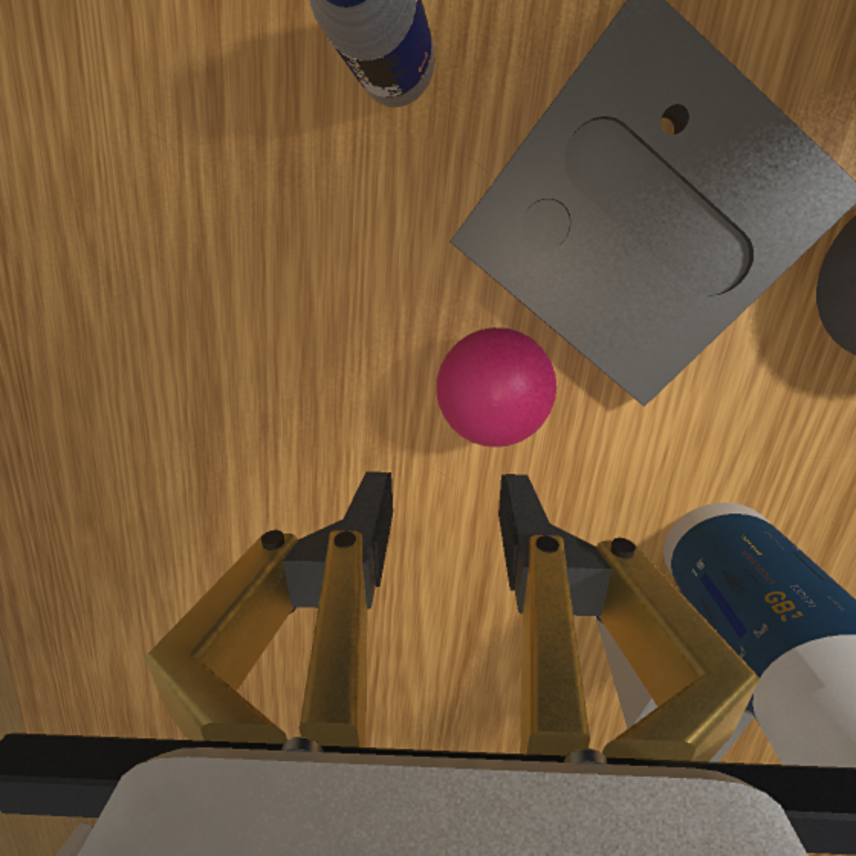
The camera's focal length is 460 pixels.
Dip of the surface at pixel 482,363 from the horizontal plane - 38°
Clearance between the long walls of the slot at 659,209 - 0.03 m
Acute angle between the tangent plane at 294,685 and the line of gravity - 90°
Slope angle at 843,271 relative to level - 90°
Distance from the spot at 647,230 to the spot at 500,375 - 0.11 m
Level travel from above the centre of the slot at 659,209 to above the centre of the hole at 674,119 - 0.04 m
